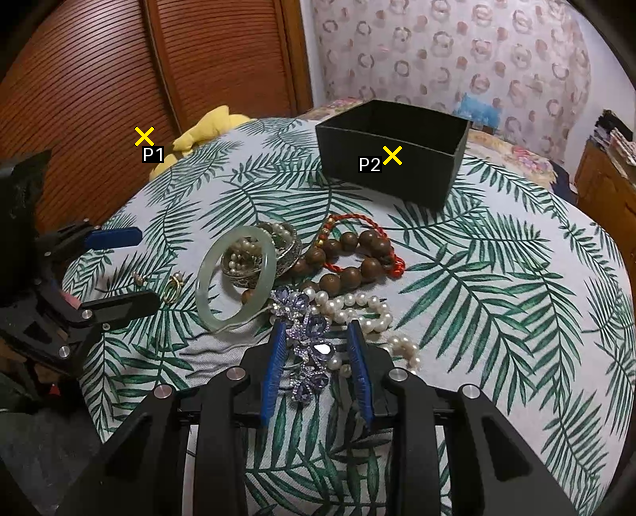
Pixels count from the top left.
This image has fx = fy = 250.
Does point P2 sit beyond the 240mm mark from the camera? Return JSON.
{"result": false}
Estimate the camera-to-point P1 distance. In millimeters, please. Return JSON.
{"result_mm": 652}
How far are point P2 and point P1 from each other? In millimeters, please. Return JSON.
{"result_mm": 949}
